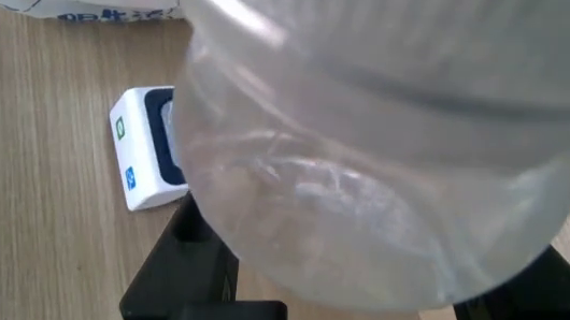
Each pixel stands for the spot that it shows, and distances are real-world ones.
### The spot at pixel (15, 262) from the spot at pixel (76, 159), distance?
Roughly 90 millimetres

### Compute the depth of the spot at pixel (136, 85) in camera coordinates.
Roughly 367 millimetres

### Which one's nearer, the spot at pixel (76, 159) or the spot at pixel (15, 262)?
The spot at pixel (15, 262)

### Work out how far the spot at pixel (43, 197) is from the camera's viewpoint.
Roughly 289 millimetres

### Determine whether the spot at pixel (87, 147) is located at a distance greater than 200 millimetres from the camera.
Yes

